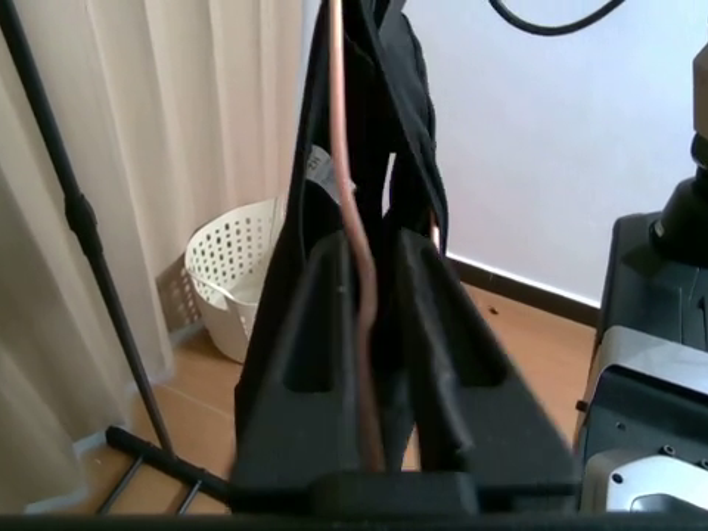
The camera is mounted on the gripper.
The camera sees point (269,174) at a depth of 164 cm.
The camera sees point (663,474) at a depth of 38 cm.
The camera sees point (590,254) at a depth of 156 cm.
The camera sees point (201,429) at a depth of 132 cm.
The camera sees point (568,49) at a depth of 123 cm.
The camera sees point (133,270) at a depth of 112 cm.
